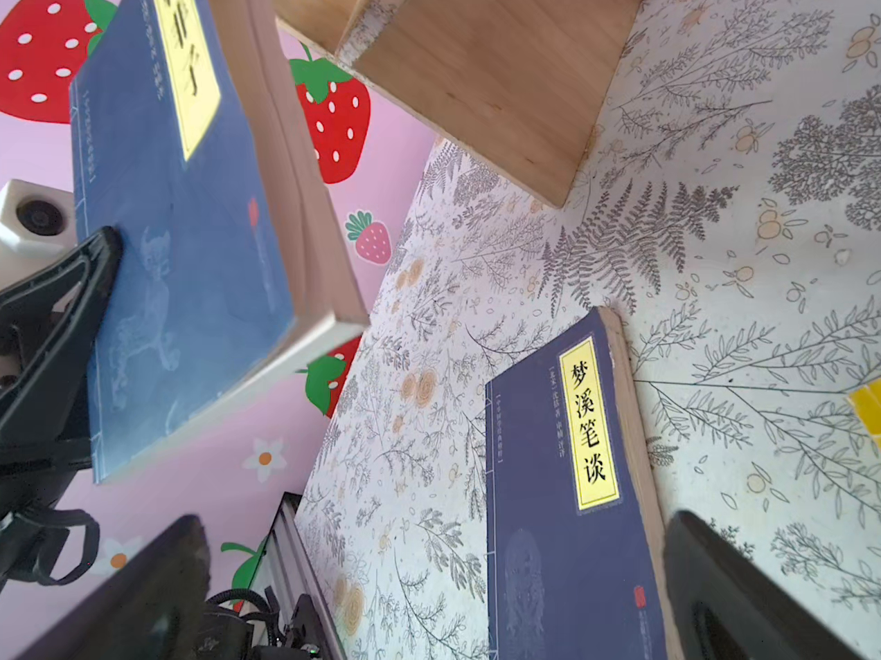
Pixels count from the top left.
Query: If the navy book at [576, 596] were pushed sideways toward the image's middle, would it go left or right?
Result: Left
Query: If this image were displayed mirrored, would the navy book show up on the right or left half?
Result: Left
